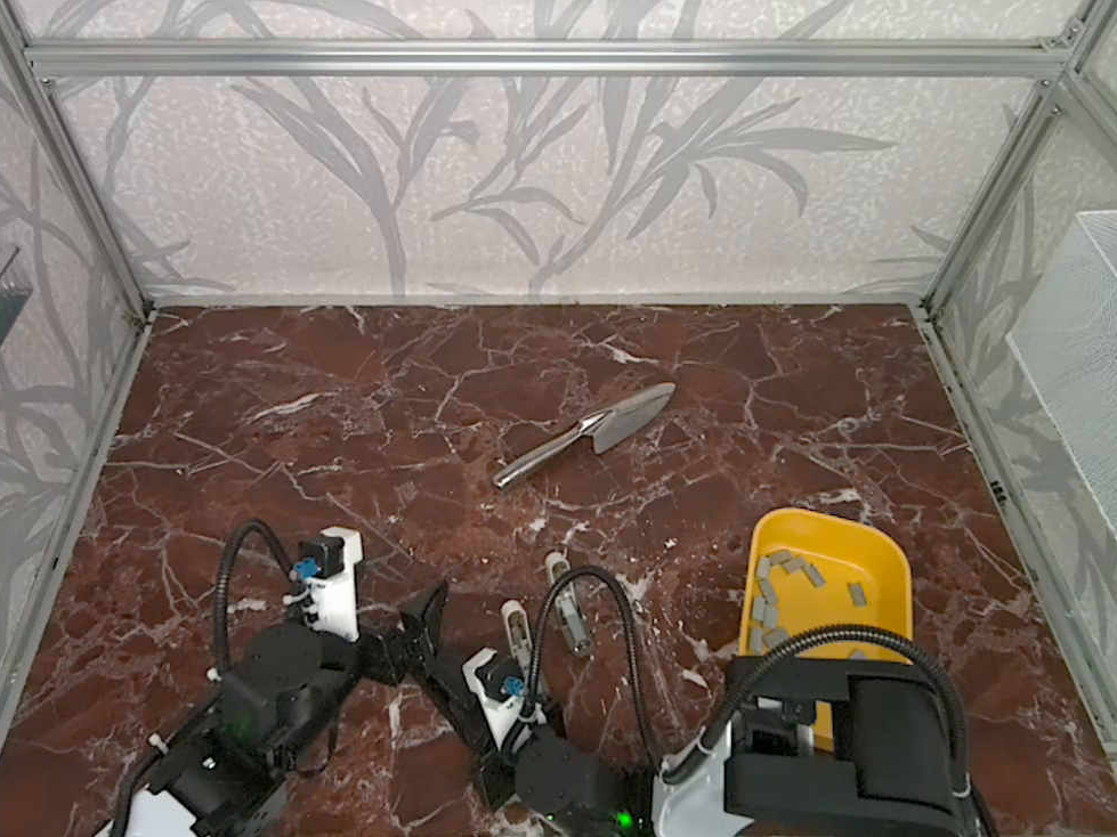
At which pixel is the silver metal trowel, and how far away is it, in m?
(608, 425), 1.081 m
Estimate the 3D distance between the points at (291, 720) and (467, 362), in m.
0.62
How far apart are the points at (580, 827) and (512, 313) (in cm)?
71.8
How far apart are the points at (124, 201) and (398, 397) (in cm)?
45.3
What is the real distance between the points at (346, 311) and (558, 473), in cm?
40.8
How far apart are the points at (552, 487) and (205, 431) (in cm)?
45.8
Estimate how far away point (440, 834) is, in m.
0.80
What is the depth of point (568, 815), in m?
0.65
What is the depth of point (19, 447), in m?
1.00
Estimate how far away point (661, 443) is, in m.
1.08
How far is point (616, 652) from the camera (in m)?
0.91
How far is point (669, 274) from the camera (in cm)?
125.4
